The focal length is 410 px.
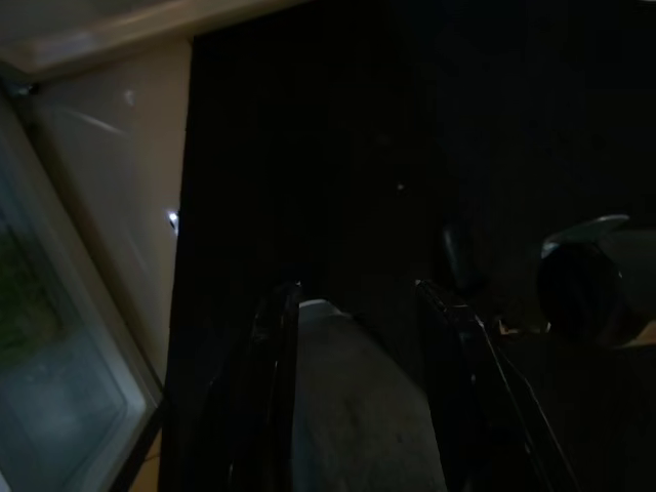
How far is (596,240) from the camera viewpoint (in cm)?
30.6

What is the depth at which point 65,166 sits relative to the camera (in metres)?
0.57

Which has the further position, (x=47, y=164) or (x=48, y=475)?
(x=47, y=164)

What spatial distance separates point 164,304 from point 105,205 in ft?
0.55

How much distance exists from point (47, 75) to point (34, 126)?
0.07 metres

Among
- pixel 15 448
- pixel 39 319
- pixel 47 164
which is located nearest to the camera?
pixel 15 448

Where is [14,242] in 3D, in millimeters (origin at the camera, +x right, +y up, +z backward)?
(-352, 3, -451)

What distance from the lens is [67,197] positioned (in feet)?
1.89

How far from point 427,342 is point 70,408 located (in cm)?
50.1

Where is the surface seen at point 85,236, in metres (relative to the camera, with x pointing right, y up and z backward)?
(-0.353, 0.012, -0.585)

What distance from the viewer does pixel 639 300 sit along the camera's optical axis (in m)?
0.28

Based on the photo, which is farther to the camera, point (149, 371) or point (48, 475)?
point (149, 371)

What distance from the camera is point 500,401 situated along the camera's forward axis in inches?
2.59

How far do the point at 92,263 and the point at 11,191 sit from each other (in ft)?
0.43

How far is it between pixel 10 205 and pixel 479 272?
0.67 m

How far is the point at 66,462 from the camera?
16.29 inches

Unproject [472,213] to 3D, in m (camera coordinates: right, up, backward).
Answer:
(0.237, 0.052, -0.688)

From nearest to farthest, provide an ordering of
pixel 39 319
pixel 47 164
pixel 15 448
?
pixel 15 448
pixel 39 319
pixel 47 164

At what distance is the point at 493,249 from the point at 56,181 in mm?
684

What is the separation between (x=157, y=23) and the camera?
0.57m

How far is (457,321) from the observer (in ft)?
0.26

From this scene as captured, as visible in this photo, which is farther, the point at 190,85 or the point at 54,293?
the point at 190,85

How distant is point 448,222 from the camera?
2.238ft
